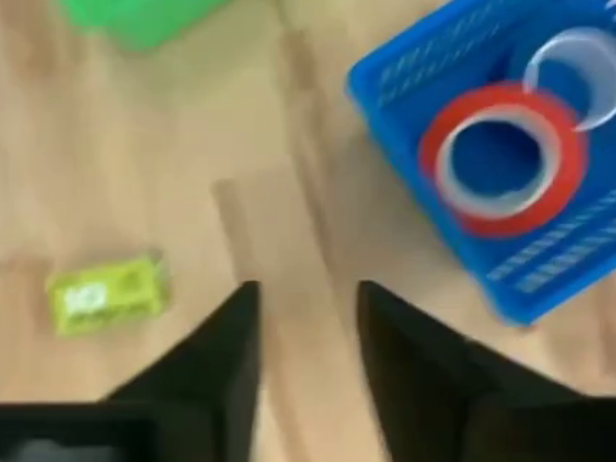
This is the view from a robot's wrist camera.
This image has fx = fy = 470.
Operator: Distance of the point @ column 109, row 294 from camera < 30 cm? Answer yes or no.
Robot: Yes.
Operator: 40 cm: is point column 9, row 19 farther than that from the camera? Answer yes or no.
Robot: No.
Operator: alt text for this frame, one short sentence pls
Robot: A dark gripper over a wooden surface with a small yellow-green item and a blue basket holding rolls of tape.
Operator: Find the depth of the red tape roll @ column 503, row 154. Report lengths in cm. Leave out the unit.
Robot: 22.5
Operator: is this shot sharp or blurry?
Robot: Blurry
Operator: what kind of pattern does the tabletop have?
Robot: Wood grain with darker brown streaks
